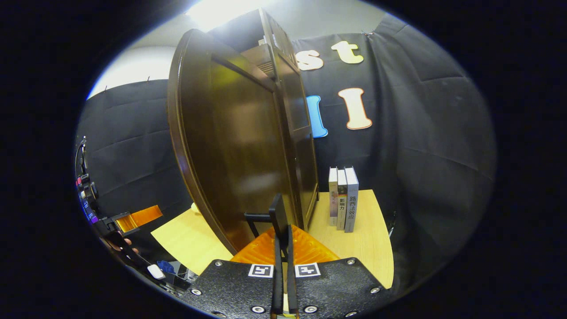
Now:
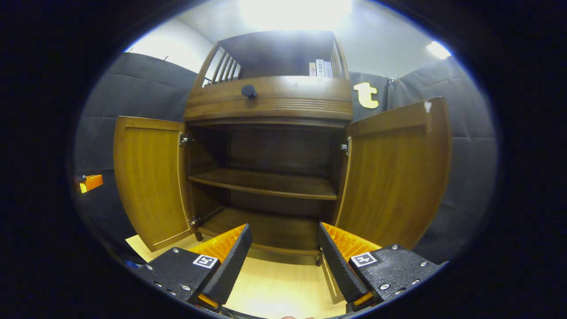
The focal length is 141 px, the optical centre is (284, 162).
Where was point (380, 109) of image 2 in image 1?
[366, 62]
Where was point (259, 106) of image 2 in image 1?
hidden
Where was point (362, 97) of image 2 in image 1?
[343, 54]
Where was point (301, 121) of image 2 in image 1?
hidden
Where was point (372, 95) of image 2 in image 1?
[353, 50]
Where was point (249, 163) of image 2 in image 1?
hidden
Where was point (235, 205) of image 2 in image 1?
hidden
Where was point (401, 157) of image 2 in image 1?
[233, 103]
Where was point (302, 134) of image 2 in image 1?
hidden
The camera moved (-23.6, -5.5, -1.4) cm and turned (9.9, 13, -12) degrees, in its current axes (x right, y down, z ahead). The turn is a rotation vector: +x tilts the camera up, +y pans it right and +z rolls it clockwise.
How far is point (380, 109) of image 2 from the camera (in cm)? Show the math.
Same point in image 1: (366, 62)
Lens distortion: too large to triangulate
Estimated depth ≈ 90.5 cm
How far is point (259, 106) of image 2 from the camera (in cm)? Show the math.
Same point in image 1: hidden, so can't triangulate
Estimated depth ≈ 35.8 cm
